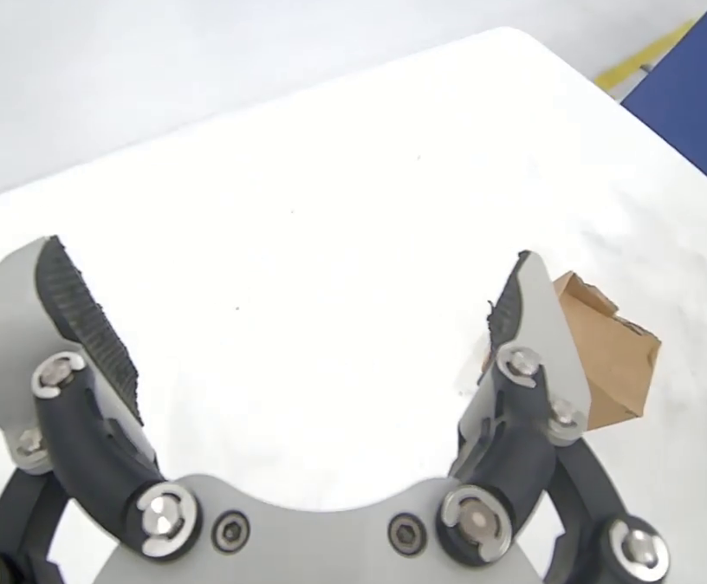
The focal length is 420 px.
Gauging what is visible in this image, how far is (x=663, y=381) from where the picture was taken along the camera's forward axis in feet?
1.425

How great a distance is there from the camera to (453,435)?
34.1cm

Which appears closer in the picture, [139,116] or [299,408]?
[299,408]

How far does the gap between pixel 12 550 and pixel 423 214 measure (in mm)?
409

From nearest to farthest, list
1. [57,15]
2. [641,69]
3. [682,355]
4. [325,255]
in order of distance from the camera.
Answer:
[325,255]
[682,355]
[57,15]
[641,69]

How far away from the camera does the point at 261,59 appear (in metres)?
1.452

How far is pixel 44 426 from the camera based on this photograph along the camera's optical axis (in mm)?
66

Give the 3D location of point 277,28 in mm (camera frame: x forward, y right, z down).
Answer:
(1564, -305, -1082)

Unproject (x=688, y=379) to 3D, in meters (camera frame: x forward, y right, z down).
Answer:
(0.447, 0.339, 0.089)

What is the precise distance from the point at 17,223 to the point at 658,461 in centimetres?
57.3

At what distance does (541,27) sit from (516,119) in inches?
87.29

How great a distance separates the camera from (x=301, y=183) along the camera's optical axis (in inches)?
15.79

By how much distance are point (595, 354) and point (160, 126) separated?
1.286 metres

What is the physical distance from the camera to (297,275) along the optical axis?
1.169 ft

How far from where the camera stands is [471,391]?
1.191 feet

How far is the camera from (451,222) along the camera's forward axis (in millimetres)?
443

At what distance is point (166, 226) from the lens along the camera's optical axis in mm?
334

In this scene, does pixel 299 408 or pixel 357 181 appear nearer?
pixel 299 408

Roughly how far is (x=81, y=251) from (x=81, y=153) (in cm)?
100.1

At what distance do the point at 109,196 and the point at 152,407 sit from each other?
18.2 centimetres

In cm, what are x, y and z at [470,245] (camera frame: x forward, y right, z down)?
(43.6, 11.9, -4.8)

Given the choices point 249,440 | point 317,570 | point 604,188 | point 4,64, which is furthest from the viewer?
point 4,64

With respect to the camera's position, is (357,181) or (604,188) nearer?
(357,181)
